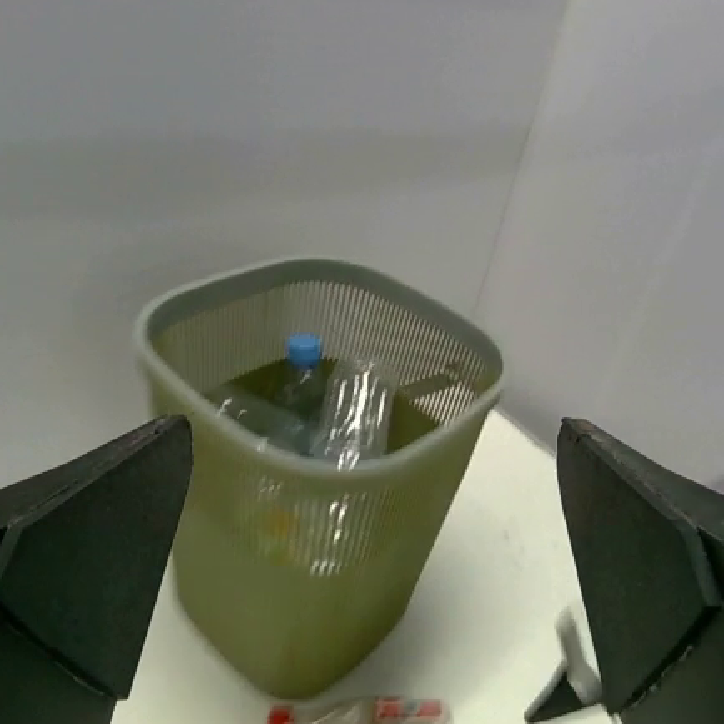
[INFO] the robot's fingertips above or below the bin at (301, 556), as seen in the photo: above
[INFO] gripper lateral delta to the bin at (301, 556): left: 6.0 centimetres
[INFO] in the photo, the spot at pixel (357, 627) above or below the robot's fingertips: below
